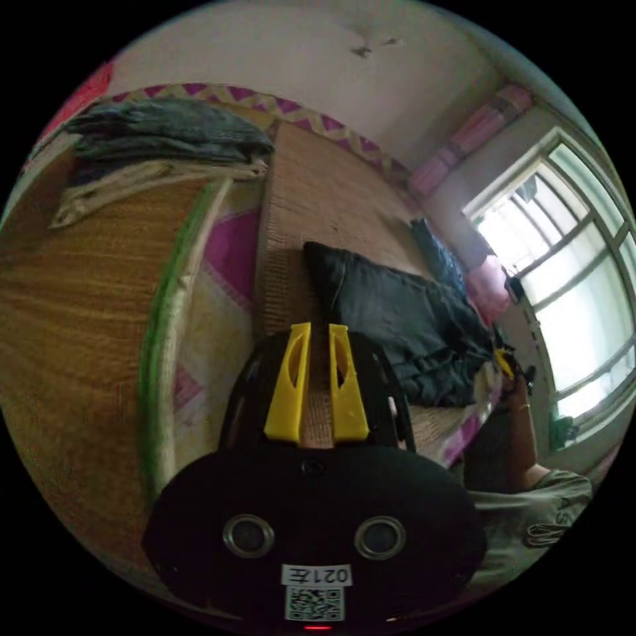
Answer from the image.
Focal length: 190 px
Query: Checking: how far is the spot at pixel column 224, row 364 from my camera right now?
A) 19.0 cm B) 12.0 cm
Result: A
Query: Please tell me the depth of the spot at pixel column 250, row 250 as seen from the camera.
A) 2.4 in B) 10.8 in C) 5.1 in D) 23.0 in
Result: B
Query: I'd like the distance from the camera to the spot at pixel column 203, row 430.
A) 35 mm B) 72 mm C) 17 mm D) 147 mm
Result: D
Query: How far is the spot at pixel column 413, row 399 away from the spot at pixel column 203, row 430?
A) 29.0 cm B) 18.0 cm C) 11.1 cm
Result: A
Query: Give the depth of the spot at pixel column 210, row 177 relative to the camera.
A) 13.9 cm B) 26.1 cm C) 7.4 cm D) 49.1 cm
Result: B
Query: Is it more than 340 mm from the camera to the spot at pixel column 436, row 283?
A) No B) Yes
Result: B
